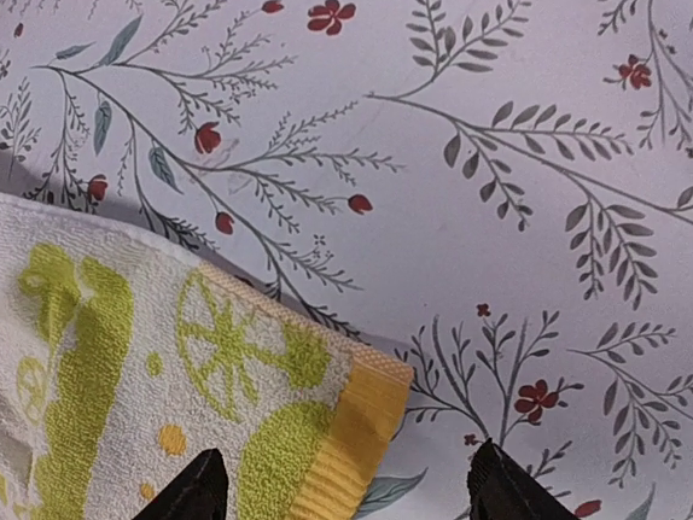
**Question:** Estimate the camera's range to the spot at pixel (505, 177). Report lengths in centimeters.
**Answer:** 11.4 centimeters

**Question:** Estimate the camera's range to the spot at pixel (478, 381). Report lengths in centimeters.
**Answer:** 11.3 centimeters

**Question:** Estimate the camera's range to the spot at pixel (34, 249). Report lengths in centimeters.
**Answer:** 13.0 centimeters

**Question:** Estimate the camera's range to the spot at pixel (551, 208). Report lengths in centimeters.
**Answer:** 11.1 centimeters

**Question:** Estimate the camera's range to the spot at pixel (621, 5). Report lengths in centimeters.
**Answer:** 10.7 centimeters

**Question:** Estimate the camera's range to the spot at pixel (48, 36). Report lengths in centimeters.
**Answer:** 15.5 centimeters

